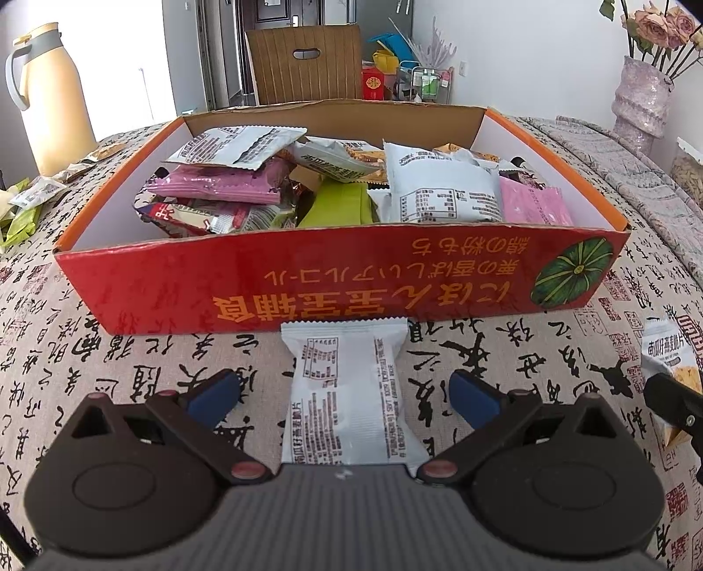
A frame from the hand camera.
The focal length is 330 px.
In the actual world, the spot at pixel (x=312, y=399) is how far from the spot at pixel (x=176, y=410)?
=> 6.4 cm
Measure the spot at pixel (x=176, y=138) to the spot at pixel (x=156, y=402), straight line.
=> 27.0 cm
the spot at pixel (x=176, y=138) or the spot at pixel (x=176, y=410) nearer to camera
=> the spot at pixel (x=176, y=410)
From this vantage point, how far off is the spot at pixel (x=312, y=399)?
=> 13.2 cm
